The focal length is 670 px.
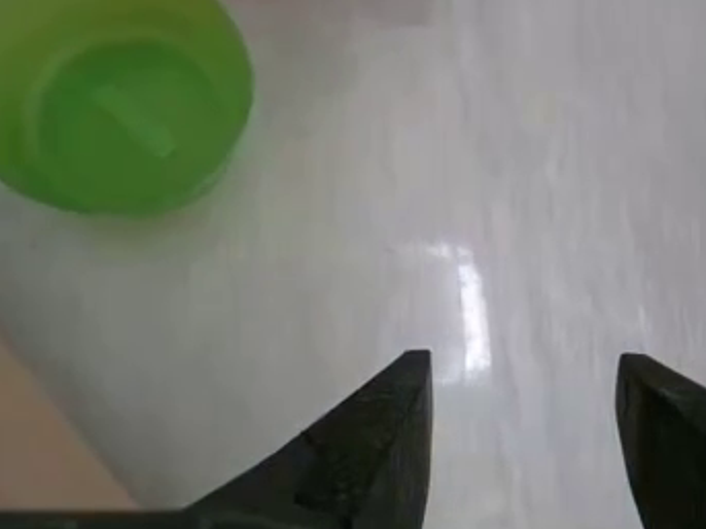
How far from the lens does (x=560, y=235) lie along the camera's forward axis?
347 mm

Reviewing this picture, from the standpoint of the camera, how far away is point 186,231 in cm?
33.9

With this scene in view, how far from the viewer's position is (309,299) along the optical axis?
333 mm

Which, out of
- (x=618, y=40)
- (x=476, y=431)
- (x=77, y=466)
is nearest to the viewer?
(x=77, y=466)

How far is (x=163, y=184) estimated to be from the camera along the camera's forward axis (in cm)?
34.0

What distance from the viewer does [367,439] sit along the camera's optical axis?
74 millimetres

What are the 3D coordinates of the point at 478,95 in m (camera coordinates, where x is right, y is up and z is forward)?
(0.071, 0.094, 0.365)

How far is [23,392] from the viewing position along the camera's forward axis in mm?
274

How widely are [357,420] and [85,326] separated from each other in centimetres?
27.5

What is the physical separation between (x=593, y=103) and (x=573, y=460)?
0.20m

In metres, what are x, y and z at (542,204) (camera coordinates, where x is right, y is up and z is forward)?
(0.103, 0.033, 0.351)

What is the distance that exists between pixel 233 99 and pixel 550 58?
0.18 m

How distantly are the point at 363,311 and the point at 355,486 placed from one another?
0.882 feet

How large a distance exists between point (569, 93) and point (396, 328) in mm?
169

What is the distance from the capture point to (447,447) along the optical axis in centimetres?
31.9

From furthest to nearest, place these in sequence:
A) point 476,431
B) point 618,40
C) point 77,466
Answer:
point 618,40, point 476,431, point 77,466

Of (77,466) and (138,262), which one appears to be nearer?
(77,466)

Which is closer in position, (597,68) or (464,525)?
(464,525)

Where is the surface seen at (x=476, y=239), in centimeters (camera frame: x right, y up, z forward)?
(6.6, 1.3, 34.4)

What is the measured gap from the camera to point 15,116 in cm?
33.2

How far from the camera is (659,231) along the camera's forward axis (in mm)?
350

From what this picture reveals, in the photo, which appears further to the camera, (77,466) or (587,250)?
(587,250)

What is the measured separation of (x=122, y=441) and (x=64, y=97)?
0.17 m
